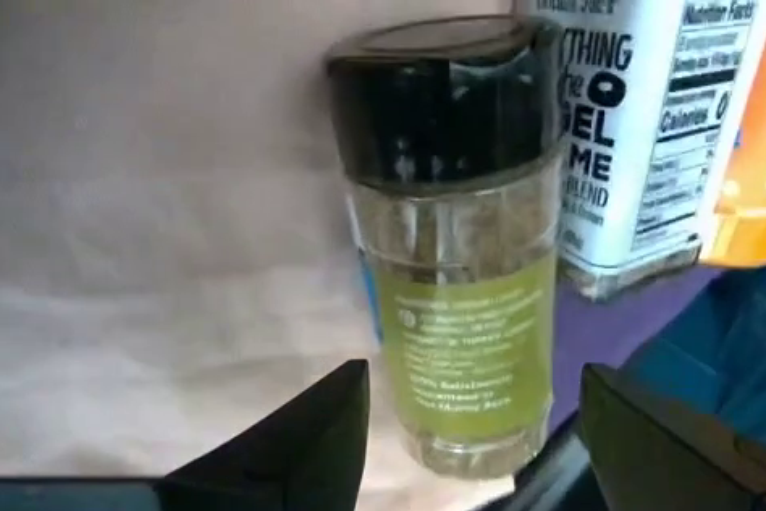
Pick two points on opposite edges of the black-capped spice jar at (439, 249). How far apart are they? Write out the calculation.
True size ~ 4.1 cm
Endpoints: (359, 254), (554, 242)
Size in pixels = sqrt((554 - 359)**2 + (254 - 242)**2) = 195 px
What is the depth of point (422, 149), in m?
0.089
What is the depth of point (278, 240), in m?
0.123
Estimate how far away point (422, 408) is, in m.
0.128
